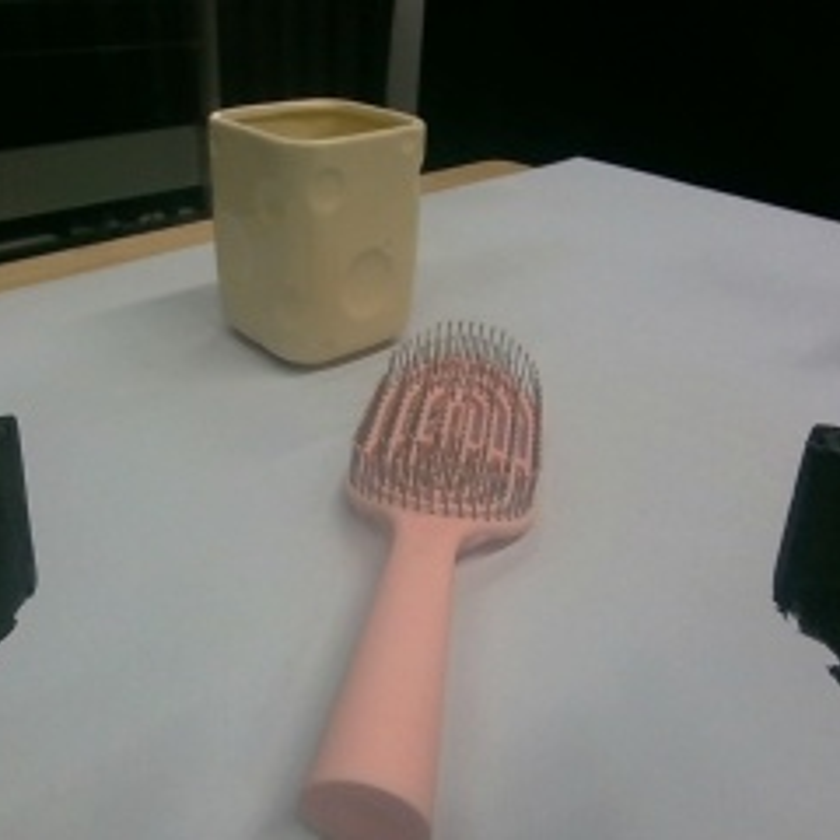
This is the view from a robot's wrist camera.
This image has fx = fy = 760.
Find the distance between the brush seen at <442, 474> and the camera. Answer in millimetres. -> 280 millimetres
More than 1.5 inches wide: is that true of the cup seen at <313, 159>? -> yes
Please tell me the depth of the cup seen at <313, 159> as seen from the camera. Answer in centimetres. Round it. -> 32 centimetres
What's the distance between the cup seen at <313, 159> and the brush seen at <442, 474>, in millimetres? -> 142 millimetres
